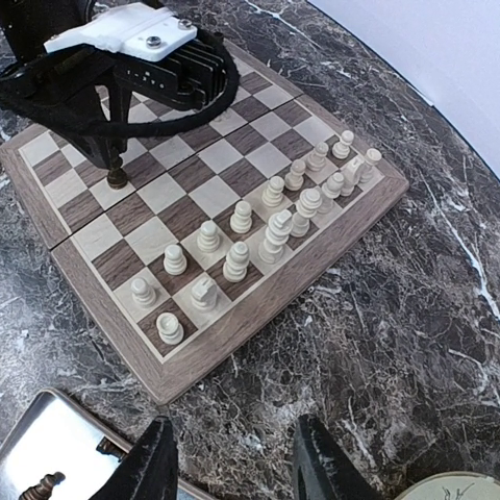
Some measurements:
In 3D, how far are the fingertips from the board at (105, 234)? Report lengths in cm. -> roughly 20.3 cm
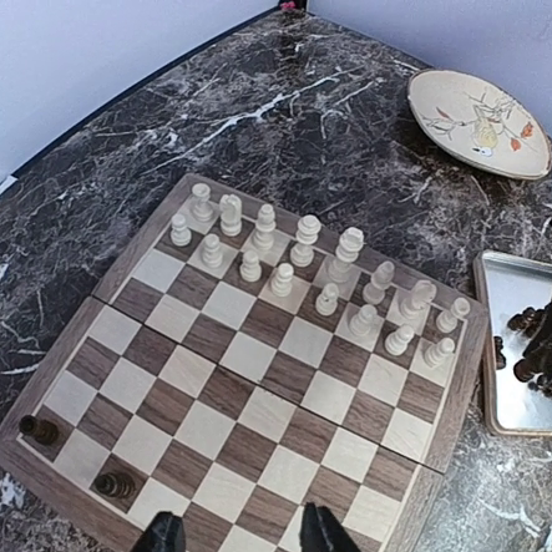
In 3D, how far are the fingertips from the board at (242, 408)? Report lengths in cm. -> roughly 18.4 cm
